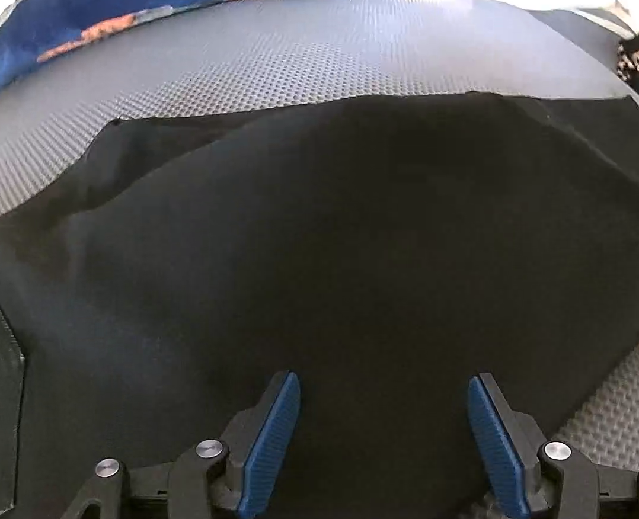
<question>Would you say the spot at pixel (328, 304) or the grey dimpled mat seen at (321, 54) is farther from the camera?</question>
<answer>grey dimpled mat seen at (321, 54)</answer>
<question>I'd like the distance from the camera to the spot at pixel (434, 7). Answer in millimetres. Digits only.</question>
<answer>380</answer>
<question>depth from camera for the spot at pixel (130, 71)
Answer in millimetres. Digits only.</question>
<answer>265</answer>
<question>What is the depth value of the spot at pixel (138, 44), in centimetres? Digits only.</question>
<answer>29.7</answer>
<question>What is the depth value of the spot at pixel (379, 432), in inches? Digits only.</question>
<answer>4.3</answer>
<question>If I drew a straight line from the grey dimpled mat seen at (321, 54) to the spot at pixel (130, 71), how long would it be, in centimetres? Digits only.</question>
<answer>17.2</answer>
